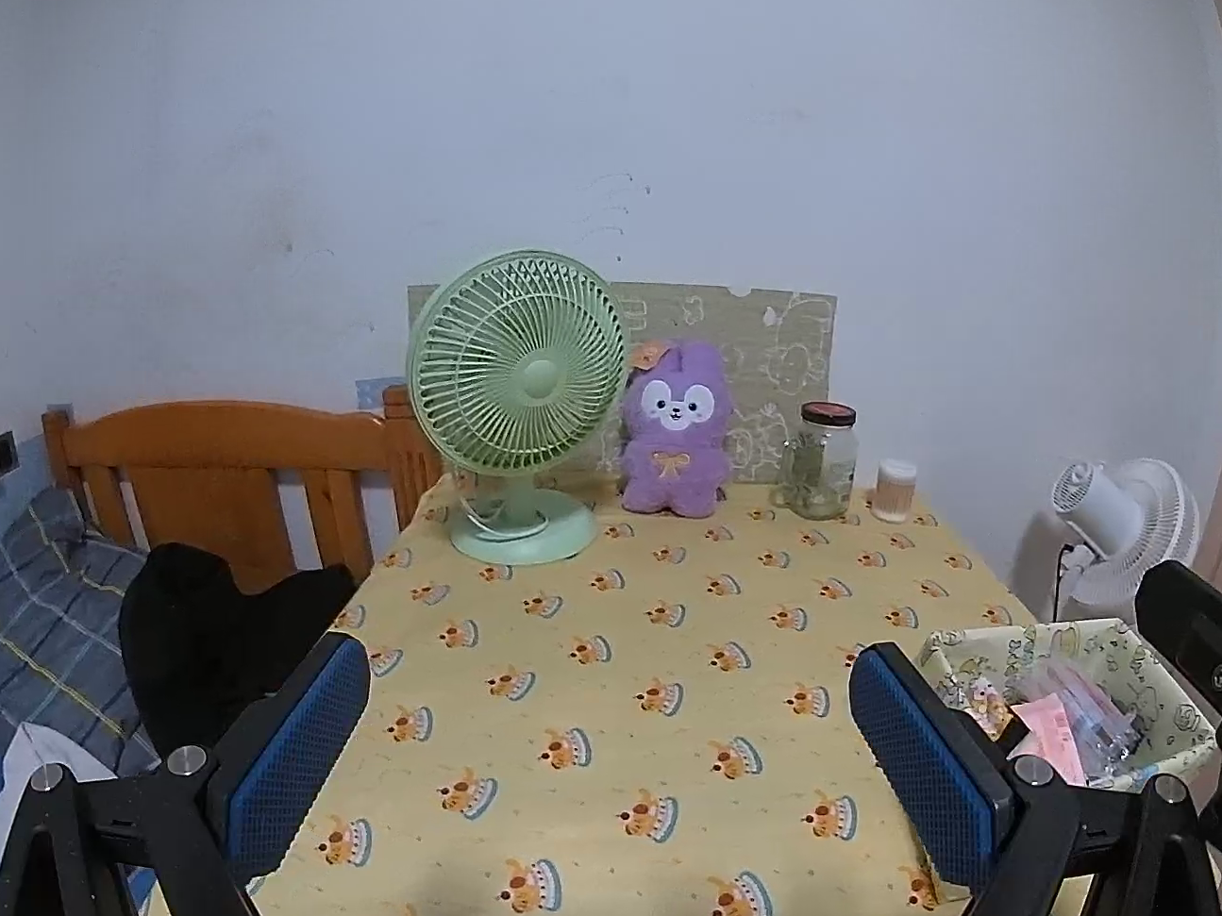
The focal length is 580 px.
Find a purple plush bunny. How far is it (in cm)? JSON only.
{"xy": [676, 431], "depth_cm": 69.8}
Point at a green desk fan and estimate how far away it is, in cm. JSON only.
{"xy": [520, 408], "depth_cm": 50.9}
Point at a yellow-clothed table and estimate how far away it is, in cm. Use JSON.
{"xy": [600, 662], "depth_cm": 46.1}
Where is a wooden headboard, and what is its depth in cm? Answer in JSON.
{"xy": [242, 464], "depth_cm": 81.6}
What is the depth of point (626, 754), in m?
0.36
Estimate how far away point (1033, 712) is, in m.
0.27
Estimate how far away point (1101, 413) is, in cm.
74.7
